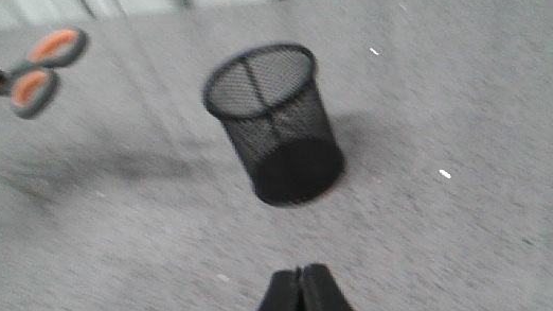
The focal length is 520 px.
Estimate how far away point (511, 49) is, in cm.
47.7
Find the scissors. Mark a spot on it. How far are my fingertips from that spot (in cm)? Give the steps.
Where the fingertips would meet: pixel (305, 306), depth ~ 11.7 cm
Scissors: pixel (31, 83), depth ~ 38.3 cm
Forward = object depth - fingertip depth = 38.3 - 11.7 = 26.6 cm
Right of the fingertips ~ -19.9 cm
Down from the fingertips ~ -9.2 cm
Total distance = sqrt(forward**2 + right**2 + down**2) = sqrt(26.6**2 + (-19.9)**2 + (-9.2)**2) = 34.5 cm
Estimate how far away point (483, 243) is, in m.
0.34
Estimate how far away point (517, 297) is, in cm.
30.3
